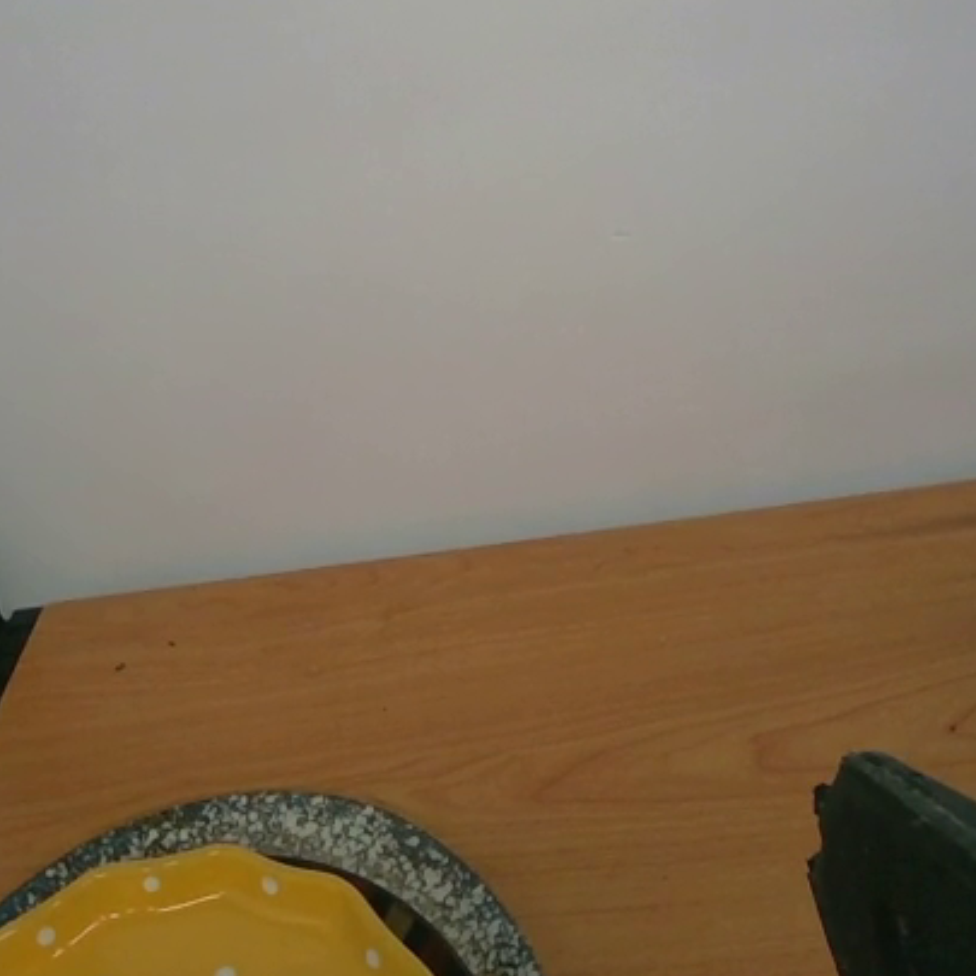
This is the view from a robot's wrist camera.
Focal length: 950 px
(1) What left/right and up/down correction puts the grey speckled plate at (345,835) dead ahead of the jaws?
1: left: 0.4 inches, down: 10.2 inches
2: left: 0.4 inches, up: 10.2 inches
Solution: 1
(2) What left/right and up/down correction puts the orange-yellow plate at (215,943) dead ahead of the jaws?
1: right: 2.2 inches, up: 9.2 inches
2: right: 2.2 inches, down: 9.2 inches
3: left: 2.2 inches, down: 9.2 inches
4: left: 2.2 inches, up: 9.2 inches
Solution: 3
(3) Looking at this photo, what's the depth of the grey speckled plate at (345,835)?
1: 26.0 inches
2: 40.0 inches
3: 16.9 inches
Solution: 3
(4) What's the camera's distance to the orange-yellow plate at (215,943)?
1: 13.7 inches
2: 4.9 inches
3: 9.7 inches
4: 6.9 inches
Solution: 1
